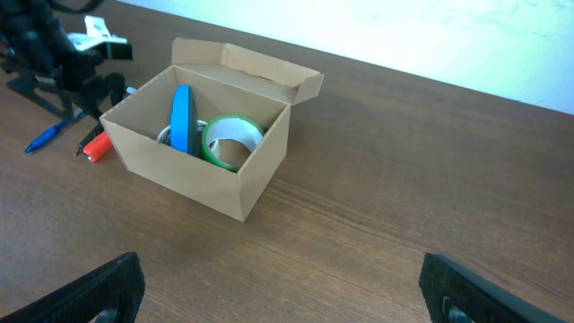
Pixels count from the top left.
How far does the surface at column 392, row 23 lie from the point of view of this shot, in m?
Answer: 0.582 m
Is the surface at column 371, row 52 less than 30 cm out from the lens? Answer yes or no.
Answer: no
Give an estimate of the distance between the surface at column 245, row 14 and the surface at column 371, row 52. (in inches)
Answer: 12.1 in
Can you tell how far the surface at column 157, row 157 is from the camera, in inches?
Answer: 13.7 in
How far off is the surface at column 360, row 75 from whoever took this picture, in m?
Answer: 0.617 m
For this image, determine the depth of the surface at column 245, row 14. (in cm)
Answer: 68.4 cm
